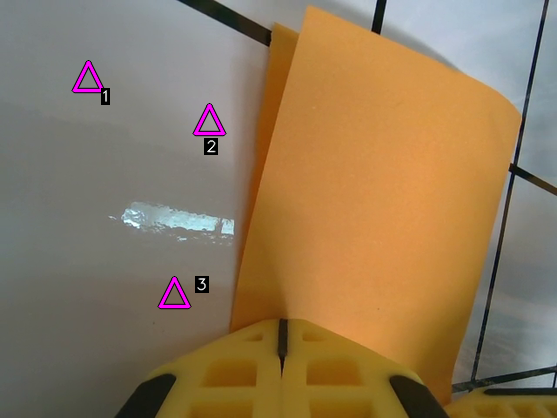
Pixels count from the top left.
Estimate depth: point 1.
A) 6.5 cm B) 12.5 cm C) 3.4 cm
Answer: A
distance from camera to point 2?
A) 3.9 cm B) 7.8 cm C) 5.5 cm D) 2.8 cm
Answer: B
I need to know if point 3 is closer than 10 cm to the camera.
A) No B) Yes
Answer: B
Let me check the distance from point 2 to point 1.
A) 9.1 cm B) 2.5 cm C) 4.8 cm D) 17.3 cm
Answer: B
